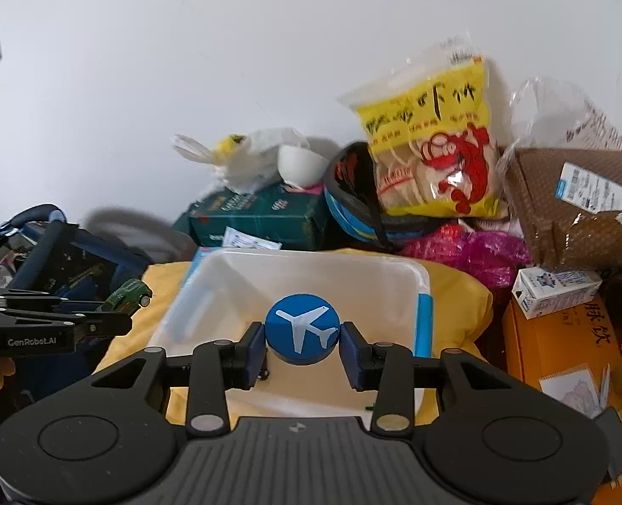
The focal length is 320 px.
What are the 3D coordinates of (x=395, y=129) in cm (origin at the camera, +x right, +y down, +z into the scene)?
(14.3, -20.7, 49.4)

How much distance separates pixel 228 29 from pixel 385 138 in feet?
1.31

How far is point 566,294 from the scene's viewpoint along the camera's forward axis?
27.7 cm

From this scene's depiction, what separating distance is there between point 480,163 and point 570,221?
163 mm

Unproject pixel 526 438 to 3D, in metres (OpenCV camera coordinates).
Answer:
(0.043, 0.037, 0.044)

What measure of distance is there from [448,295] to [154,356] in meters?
0.38

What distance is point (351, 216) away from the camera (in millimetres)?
515

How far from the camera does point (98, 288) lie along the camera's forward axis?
0.85 meters

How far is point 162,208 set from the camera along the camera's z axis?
3.041 ft

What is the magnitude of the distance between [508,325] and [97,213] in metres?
1.31

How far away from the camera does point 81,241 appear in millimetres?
681

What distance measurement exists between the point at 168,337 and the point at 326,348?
0.846 ft

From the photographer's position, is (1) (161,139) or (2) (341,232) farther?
(1) (161,139)

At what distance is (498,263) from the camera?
0.41 metres

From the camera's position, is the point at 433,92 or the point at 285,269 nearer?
the point at 285,269

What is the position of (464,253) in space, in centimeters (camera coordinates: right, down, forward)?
(23.1, 0.1, 43.8)

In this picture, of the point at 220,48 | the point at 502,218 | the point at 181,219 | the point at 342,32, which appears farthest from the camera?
the point at 181,219

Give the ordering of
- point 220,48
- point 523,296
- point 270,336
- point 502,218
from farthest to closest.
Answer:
point 220,48 → point 502,218 → point 523,296 → point 270,336

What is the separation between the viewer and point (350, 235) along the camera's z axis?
1.983 feet

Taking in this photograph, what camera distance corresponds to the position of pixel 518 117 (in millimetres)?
384

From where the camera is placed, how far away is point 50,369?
0.52 metres

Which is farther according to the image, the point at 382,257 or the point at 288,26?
the point at 288,26

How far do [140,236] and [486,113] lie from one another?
44.28 inches
